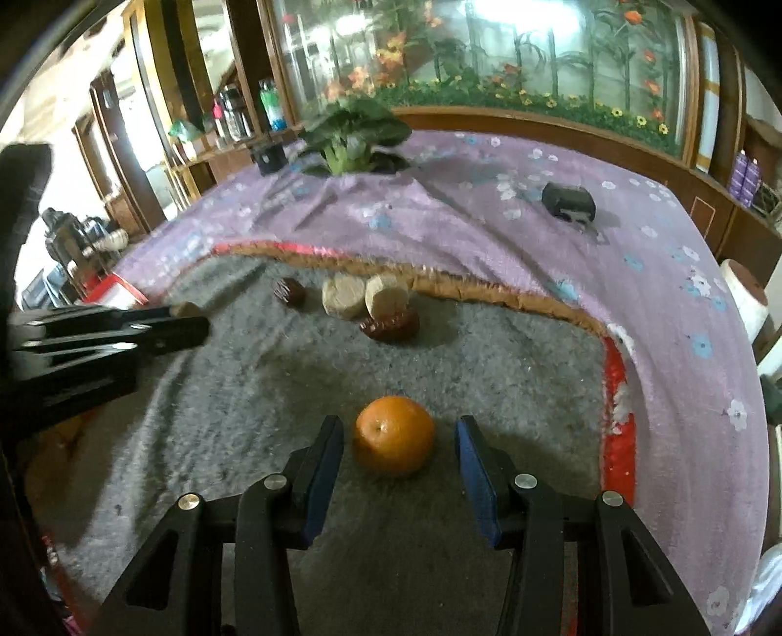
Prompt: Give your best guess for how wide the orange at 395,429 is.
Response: 31 millimeters

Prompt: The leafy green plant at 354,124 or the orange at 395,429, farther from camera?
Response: the leafy green plant

